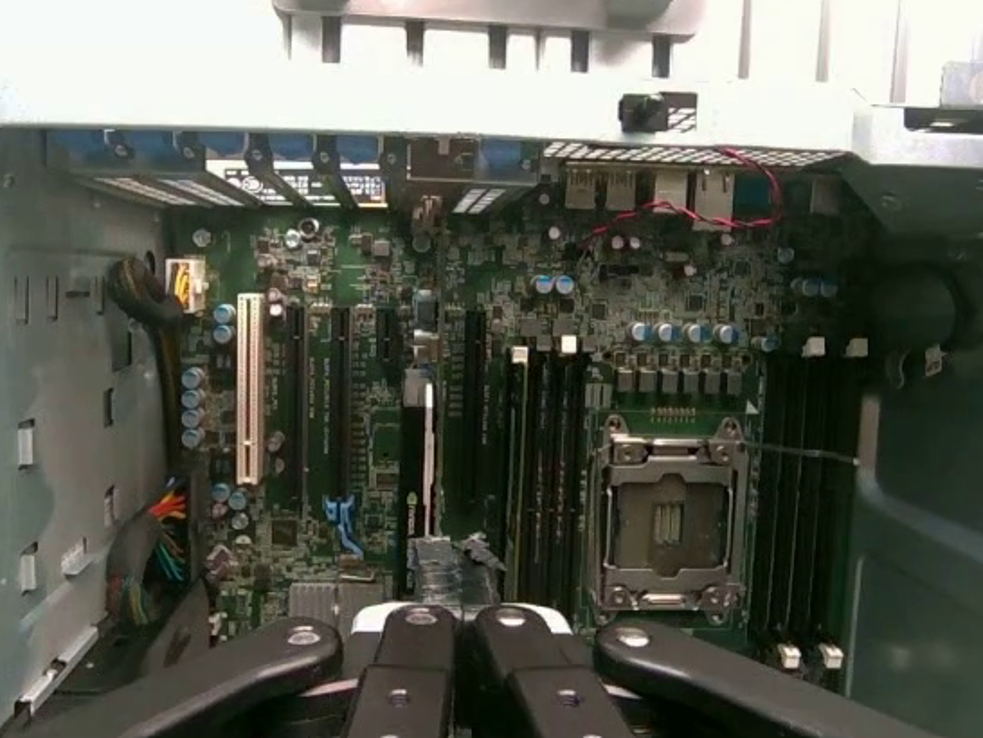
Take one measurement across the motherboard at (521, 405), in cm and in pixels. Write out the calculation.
Actual size ≈ 27.4 cm
Opposite edges: (182, 401), (767, 408)
Size in the image = sqrt((767 - 182)^2 + (408 - 401)^2) = 585 px
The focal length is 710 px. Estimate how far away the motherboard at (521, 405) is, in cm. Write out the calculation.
Depth = focal length * actual size / size in the image = 710 * 27.4 / 585 = 33.3 cm
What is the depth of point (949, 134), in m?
0.194
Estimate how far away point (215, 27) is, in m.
0.332
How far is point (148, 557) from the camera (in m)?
0.288
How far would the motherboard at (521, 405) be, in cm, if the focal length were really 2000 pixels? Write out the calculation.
Depth = focal length * actual size / size in the image = 2000 * 27.4 / 585 = 93.7 cm
